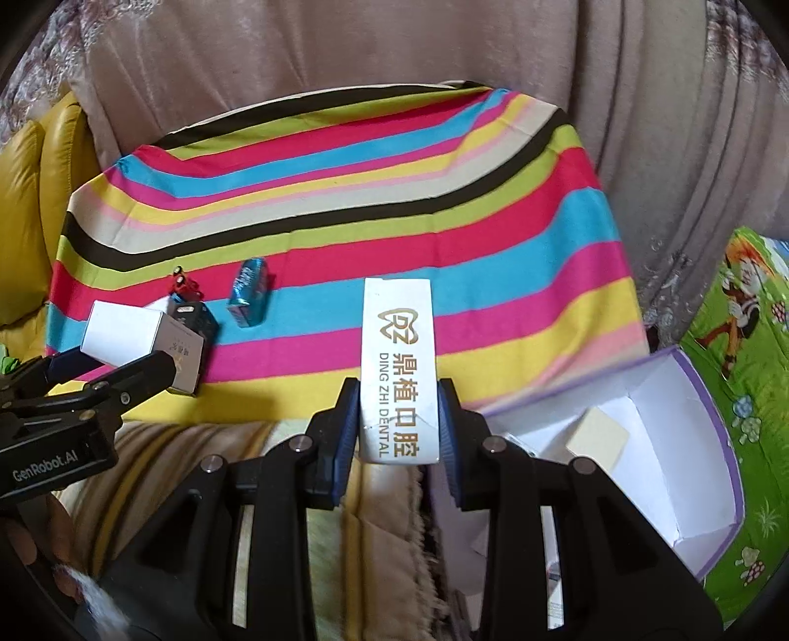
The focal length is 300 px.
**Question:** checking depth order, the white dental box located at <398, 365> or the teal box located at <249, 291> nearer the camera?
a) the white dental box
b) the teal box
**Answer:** a)

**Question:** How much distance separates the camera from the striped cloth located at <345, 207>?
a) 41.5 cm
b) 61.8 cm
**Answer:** a)

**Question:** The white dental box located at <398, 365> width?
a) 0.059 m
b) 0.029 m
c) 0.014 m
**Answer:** b)

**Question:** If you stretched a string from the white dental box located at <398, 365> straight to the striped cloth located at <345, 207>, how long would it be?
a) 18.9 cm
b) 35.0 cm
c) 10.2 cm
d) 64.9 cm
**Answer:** b)

